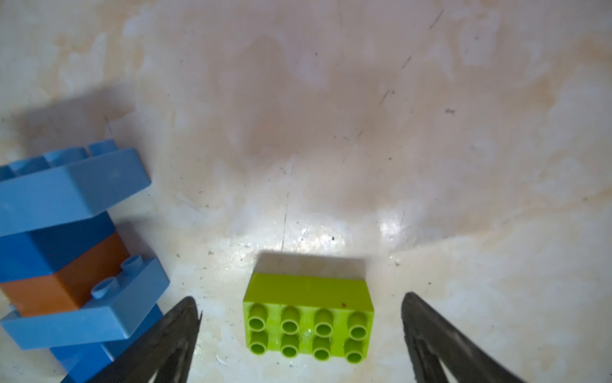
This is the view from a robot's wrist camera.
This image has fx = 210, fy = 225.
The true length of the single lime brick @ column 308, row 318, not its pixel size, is 6.4 centimeters.
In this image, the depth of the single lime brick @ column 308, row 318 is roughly 10.7 centimeters.
